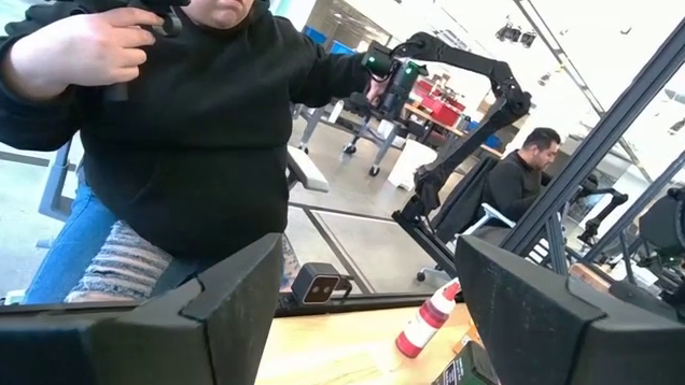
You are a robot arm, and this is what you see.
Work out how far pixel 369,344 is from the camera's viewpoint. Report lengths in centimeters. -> 45.0 cm
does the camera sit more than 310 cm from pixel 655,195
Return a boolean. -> False
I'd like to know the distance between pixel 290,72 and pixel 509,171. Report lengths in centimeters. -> 201.8 cm
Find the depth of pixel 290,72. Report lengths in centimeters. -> 60.0 cm
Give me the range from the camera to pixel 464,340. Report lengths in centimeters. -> 51.6 cm
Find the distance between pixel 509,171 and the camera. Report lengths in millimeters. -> 2249 mm
